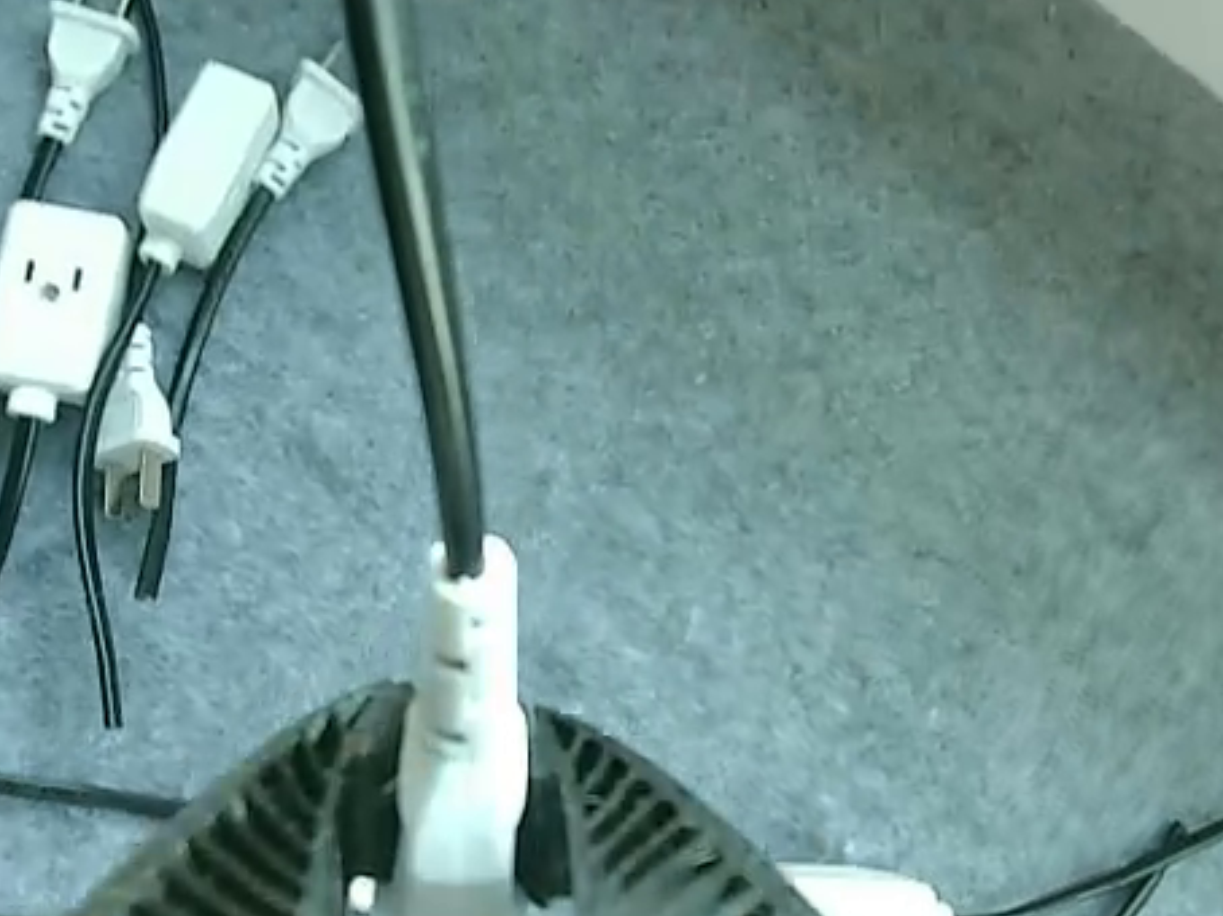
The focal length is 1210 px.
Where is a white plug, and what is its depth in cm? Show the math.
Location: (60, 281)
Endpoints: (28, 417), (75, 209)
Apparent size = √((75 − 28)² + (417 − 209)²) = 213 px
Real size ≈ 5.7 cm
Distance = focal length × real size ÷ apparent size = 1210 × 5.7 ÷ 213 = 32.4 cm
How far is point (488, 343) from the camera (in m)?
0.353
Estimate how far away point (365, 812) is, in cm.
11.0
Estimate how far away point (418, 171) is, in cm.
8.8
